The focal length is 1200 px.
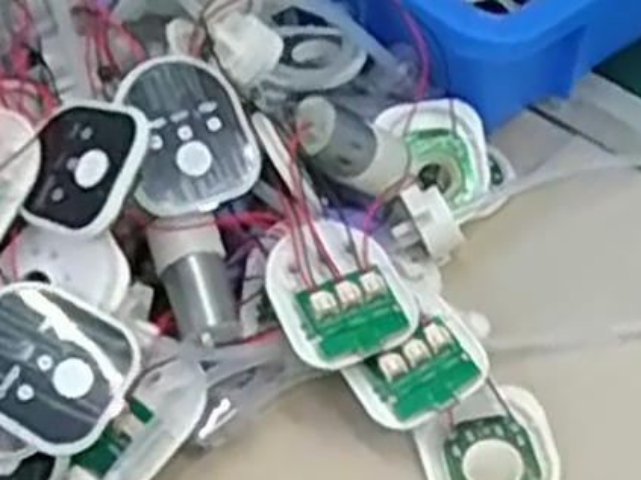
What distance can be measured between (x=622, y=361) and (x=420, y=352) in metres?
0.092

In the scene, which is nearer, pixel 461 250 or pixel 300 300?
pixel 300 300

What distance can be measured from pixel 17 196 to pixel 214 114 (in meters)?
0.080

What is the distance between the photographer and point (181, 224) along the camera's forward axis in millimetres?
446

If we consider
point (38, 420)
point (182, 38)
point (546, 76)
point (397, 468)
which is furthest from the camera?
point (546, 76)

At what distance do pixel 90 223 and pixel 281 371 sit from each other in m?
0.099

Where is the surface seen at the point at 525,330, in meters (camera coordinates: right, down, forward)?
(0.083, 0.037, 0.489)

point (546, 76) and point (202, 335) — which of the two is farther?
point (546, 76)

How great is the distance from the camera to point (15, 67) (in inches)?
18.43

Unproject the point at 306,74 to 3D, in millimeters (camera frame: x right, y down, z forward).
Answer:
(-6, -76, 549)

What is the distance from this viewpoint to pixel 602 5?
54.2 cm

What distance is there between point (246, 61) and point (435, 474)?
0.582 feet

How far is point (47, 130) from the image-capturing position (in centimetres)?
44.1

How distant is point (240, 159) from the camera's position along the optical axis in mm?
463

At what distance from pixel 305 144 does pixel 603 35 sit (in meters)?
0.190

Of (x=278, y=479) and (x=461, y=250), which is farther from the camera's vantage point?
(x=461, y=250)

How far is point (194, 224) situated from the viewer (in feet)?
1.464

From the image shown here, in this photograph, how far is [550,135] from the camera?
1.940 feet

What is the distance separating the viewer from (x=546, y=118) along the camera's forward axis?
1.945 feet

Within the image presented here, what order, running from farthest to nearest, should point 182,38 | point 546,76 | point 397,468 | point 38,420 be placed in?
point 546,76 > point 182,38 > point 397,468 > point 38,420

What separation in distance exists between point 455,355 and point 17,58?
20.5cm

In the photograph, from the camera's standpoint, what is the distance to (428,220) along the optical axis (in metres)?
0.498

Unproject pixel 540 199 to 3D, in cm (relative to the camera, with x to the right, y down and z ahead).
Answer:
(10.0, -1.9, 54.5)
